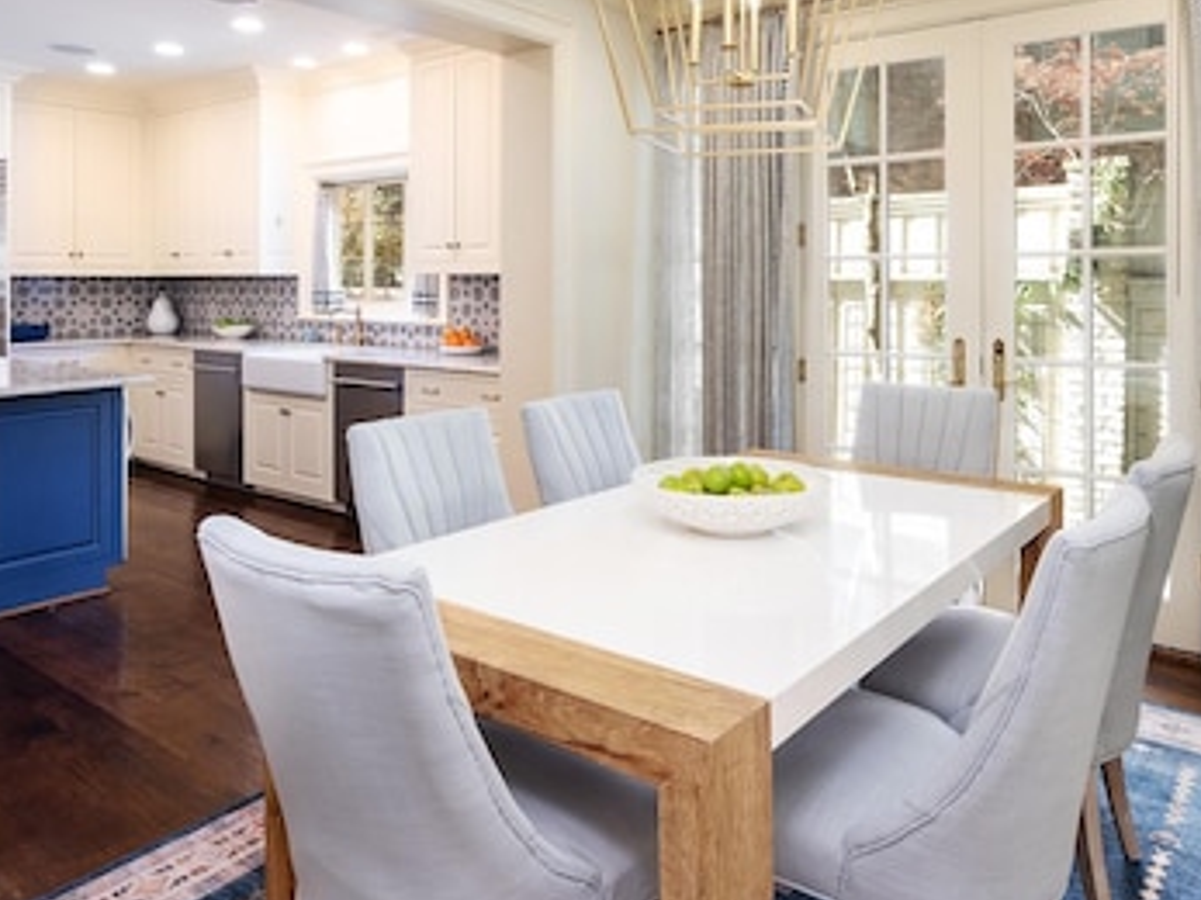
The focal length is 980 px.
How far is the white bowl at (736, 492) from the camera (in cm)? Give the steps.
Endpoints: (639, 485), (815, 485)
True size ≈ 35.1 cm
Size in pixels = 815 - 639 = 176 px
Depth = focal length · true size / size in pixels = 980 · 35.1 / 176 = 195.4 cm
